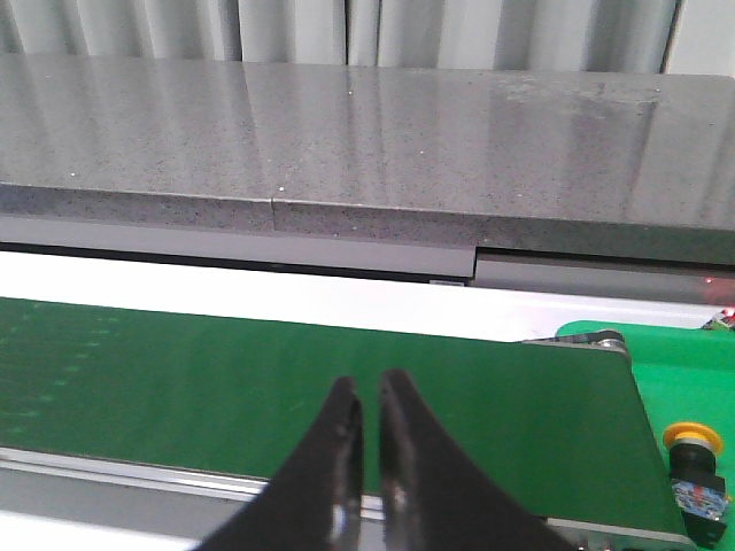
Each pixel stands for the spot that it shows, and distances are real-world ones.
Q1. Tell me how far it is between the spot at (462, 56) and the spot at (284, 424).
A1. Looks like 37.3 in.

Q2. What's the z-distance of the spot at (563, 372) from the camera?
A2. Approximately 16.3 in.

Q3. between the spot at (410, 325) and the spot at (284, 424) which is further from camera
A3. The spot at (410, 325) is deeper.

Q4. Can you tell if the spot at (462, 56) is closer to the camera than the spot at (82, 265)? True or false?
A4. False

Q5. How far into the scene is the spot at (29, 375), counting from the camera?
A5. 16.3 in or so.

Q6. What is the true 3D distance from the spot at (177, 222) to the spot at (82, 265)?
A6. They're about 5.5 in apart.

Q7. i need the depth for the spot at (177, 222)
A7. The camera is 24.9 in from the spot at (177, 222).

Q8. Please estimate how far the spot at (29, 375) lies from the spot at (410, 325).
A8. Approximately 13.0 in.

